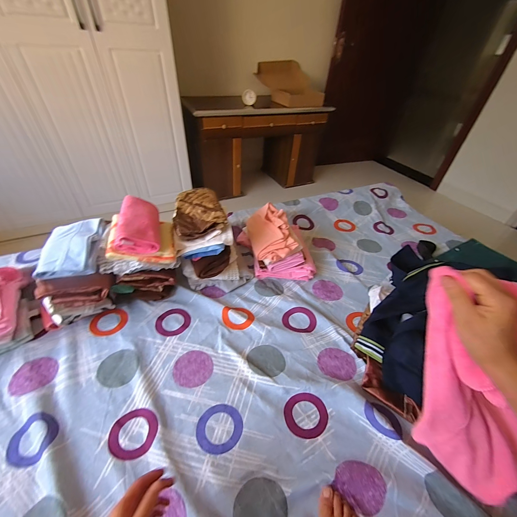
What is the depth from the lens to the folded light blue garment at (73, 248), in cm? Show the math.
Edges: (34, 279), (104, 221)
Physical size across the view ~ 23.4 cm
Apparent size = sqrt((104 - 34)**2 + (279 - 221)**2) = 91 px
Focal length ~ 240 px
Distance from the camera = focal length * physical size / apparent size = 240 * 23.4 / 91 = 61.7 cm
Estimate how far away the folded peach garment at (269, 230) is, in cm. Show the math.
Edges: (258, 209), (281, 260)
Physical size across the view ~ 19.2 cm
Apparent size = sqrt((281 - 258)**2 + (260 - 209)**2) = 56 px
Distance from the camera = focal length * physical size / apparent size = 240 * 19.2 / 56 = 82.3 cm
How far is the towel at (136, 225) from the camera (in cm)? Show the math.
Edges: (136, 197), (136, 255)
Physical size across the view ~ 15.3 cm
Apparent size = 255 - 197 = 58 px
Distance from the camera = focal length * physical size / apparent size = 240 * 15.3 / 58 = 63.3 cm
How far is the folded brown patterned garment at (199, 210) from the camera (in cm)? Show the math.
Edges: (172, 223), (219, 201)
Physical size across the view ~ 15.6 cm
Apparent size = sqrt((219 - 172)**2 + (223 - 201)**2) = 52 px
Distance from the camera = focal length * physical size / apparent size = 240 * 15.6 / 52 = 72.0 cm
